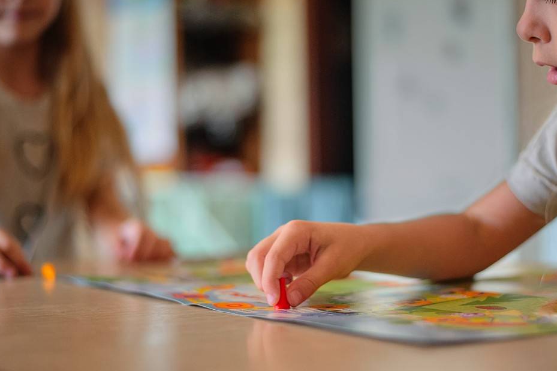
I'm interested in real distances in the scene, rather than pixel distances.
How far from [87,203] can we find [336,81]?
2.16 m

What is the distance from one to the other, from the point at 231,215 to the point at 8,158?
200cm

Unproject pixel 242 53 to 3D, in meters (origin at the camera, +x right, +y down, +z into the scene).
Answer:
(-0.17, -0.61, 3.71)

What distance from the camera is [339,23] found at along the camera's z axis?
3.53 m

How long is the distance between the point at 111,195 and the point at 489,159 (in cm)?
173

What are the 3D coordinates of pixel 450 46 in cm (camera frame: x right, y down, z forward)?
(65, -52, 298)

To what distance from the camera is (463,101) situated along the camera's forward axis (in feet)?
9.57

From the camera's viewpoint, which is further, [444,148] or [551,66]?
[444,148]

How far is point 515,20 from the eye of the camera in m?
2.49

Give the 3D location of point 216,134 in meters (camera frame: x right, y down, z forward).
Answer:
(-0.28, -0.23, 3.65)

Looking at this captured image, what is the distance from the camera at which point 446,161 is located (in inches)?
118

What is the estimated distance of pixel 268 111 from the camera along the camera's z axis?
3611mm

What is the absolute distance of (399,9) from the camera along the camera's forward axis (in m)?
3.17

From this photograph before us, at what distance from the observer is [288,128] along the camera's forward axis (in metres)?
3.55

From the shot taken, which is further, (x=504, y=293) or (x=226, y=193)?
(x=226, y=193)

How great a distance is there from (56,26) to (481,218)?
1.01 m

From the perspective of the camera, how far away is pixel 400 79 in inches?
125

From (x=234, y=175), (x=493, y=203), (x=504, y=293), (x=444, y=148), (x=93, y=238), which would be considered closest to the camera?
(x=504, y=293)

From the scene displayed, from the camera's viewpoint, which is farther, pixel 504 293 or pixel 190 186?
pixel 190 186

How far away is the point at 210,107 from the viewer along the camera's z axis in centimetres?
358

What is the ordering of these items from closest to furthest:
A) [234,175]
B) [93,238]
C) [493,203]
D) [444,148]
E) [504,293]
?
[504,293] < [493,203] < [93,238] < [444,148] < [234,175]

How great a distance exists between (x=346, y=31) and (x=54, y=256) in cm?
229

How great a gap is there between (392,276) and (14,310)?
0.41m
